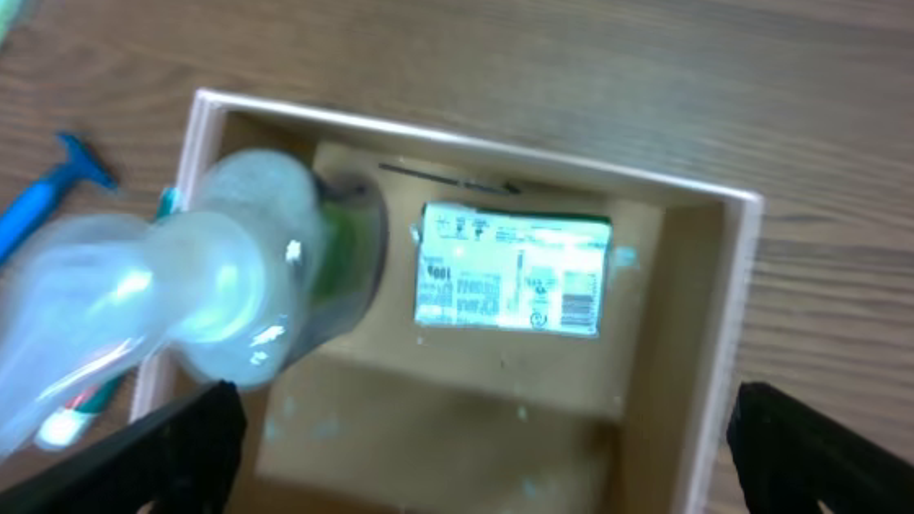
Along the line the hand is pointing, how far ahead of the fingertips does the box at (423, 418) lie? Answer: Estimated 13.5 centimeters.
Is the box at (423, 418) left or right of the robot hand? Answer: My answer: left.
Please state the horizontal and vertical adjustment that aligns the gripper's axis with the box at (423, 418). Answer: It's 2.9 centimeters left and 13.8 centimeters down in the gripper's frame.
